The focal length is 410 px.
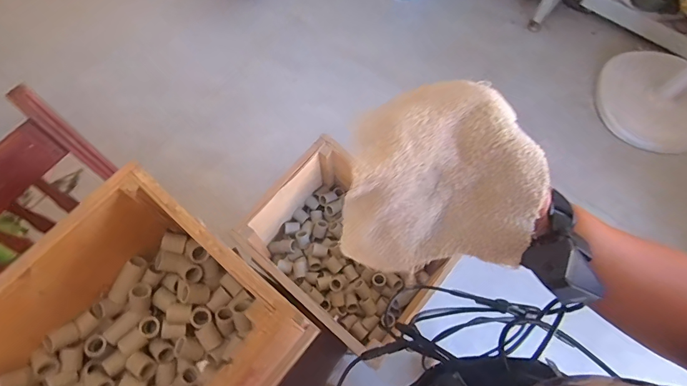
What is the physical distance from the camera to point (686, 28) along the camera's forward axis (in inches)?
68.47

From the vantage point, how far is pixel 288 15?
1778mm

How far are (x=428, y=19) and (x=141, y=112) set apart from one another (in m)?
1.265

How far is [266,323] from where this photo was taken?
0.466 metres

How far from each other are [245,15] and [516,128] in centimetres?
178.7

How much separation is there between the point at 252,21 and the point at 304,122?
55.5cm

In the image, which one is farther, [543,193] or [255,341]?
[255,341]

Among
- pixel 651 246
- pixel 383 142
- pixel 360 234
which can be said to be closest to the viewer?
pixel 383 142

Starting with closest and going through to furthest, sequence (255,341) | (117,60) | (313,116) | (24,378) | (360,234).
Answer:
1. (360,234)
2. (255,341)
3. (24,378)
4. (313,116)
5. (117,60)

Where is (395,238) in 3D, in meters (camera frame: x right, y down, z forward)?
(0.040, 0.035, 0.317)

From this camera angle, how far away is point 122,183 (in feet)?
1.810

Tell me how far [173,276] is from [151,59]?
1506mm

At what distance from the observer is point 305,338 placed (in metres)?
0.675

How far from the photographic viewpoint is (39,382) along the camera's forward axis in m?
0.609

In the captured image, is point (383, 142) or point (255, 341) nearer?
point (383, 142)

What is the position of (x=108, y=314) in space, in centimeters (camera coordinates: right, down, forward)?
(-37.5, 19.4, 65.4)

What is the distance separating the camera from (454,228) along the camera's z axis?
1.078ft

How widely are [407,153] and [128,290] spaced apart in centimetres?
56.6

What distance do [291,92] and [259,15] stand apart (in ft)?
1.351

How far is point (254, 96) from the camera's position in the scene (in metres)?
1.712

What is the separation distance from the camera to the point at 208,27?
186.7 cm

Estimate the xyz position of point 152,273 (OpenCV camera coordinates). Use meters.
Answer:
(-0.313, 0.133, 0.674)

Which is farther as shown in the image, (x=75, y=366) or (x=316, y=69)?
(x=316, y=69)
